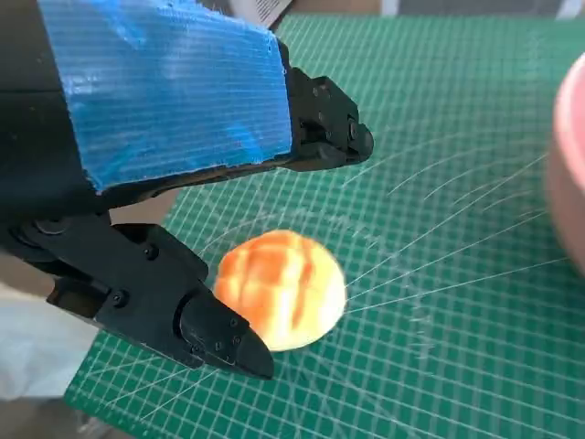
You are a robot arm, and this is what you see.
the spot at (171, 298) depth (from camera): 87 mm
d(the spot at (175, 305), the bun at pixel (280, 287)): 112 mm
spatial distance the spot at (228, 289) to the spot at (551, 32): 355 mm
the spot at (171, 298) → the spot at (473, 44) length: 360 mm
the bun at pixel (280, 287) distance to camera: 196 mm
